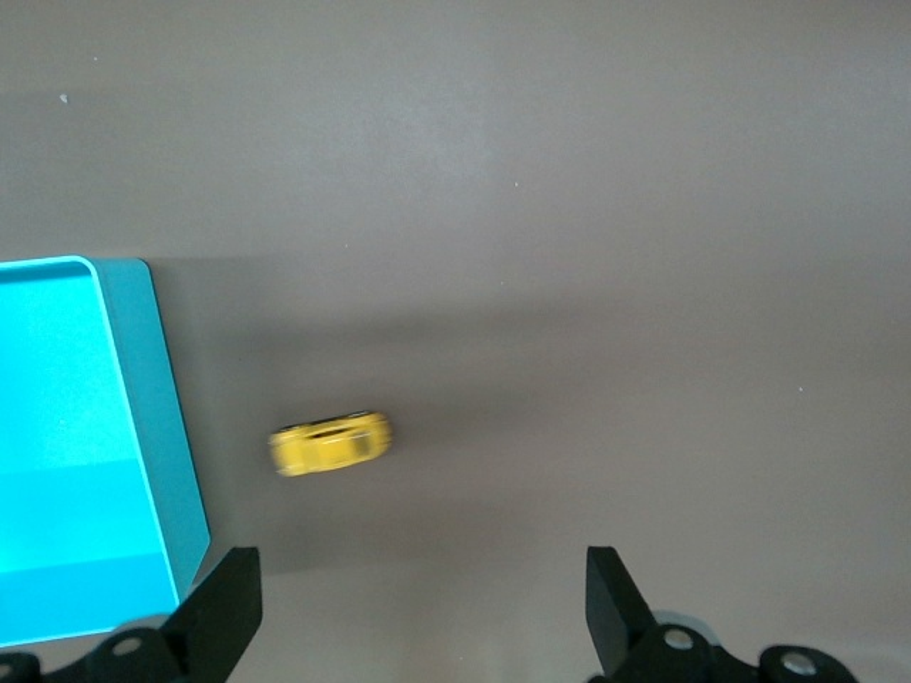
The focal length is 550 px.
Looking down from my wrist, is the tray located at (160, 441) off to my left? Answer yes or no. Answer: yes
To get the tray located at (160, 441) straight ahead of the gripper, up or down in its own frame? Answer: Down.
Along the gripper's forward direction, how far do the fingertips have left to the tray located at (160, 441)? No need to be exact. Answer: 31 cm forward.
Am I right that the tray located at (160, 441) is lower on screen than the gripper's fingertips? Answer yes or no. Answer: No.
